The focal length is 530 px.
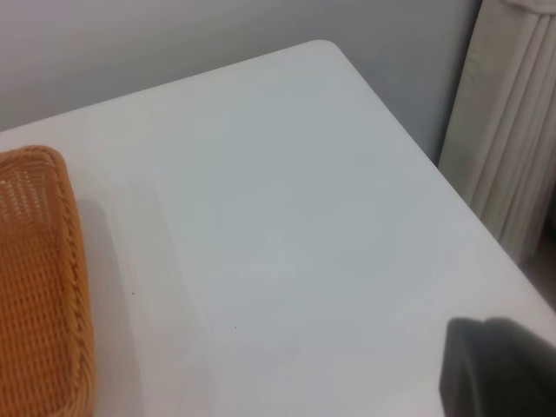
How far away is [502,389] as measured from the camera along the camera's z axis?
3.62 inches

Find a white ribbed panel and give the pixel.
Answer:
(512,130)

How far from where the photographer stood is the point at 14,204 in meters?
0.548

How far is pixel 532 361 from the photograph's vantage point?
0.103 metres

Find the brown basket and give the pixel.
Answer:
(39, 287)

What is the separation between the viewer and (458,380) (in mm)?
114

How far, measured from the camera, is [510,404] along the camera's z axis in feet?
0.286

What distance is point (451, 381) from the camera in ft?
0.394
